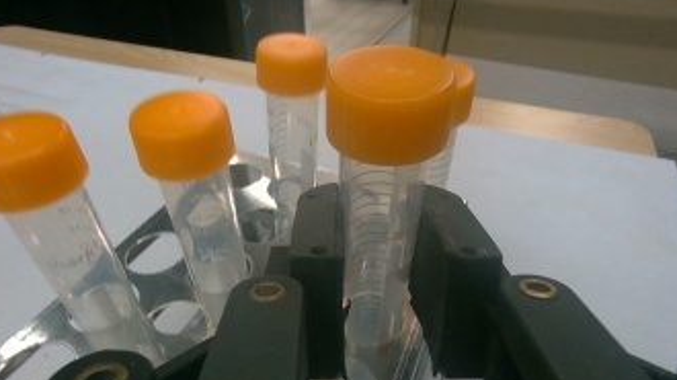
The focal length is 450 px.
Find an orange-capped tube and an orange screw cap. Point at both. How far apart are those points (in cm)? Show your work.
Orange-capped tube: at (17, 157), depth: about 8.1 cm
Orange screw cap: at (179, 122), depth: about 9.1 cm
Offset in the image plane: about 2.8 cm
Depth offset = 9.1 - 8.1 = 1.0 cm
Total distance = sqrt(offset in the image plane^2 + depth offset^2) = sqrt(2.8^2 + 1.0^2) = 3.0 cm
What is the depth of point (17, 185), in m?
0.083
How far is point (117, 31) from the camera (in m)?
1.404
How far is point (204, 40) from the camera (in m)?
1.481
